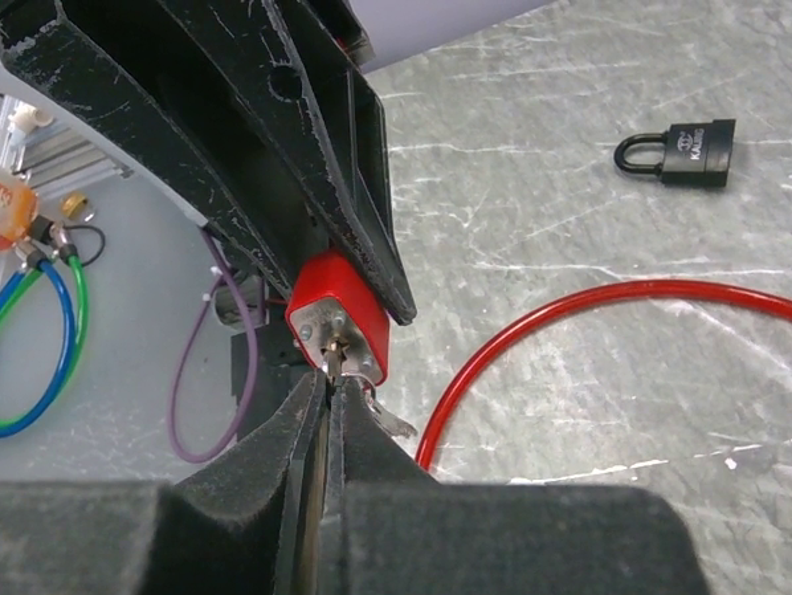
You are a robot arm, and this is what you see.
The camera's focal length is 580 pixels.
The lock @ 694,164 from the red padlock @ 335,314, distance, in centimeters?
Around 43.4 centimeters

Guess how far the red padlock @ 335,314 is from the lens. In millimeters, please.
Around 152 millimeters

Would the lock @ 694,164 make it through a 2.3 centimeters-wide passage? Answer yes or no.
No

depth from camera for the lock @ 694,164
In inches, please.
Around 18.1 inches

